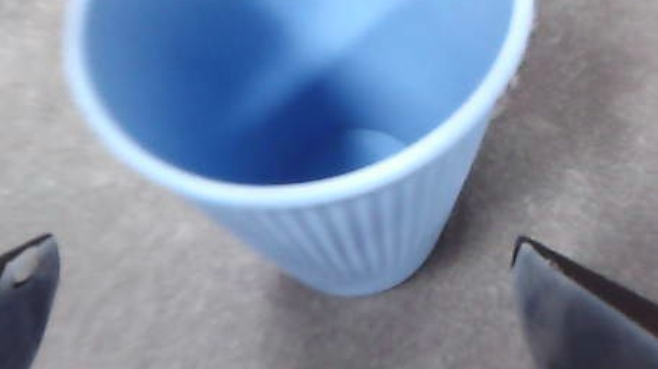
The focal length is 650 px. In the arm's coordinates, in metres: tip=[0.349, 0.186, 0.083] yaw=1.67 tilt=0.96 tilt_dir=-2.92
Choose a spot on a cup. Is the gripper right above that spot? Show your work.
Cup: pixel (306, 56)
Where the gripper would land: (287, 251)
Offset right in the picture ≈ 0.003 m
Offset up in the picture ≈ 0.060 m
Picture right, in the arm's axes = (cos(yaw), sin(yaw)) = (cos(1.67), sin(1.67)) = (-0.099, 0.995)
Picture up, in the arm's axes = (-sin(yaw), cos(yaw)) = (-0.995, -0.099)
Move = offset right * picture right + offset up * picture up = 0.003 * (-0.099, 0.995) + 0.060 * (-0.995, -0.099) = (-0.060, -0.003) m
New position = tip + move = (0.349, 0.186) + (-0.060, -0.003) = (0.289, 0.183) m
Distance to move = sqrt((-0.060)^2 + (-0.003)^2) = 0.060 m
Lined up (within 0.02 m)? 0.060 >= 0.02, so no
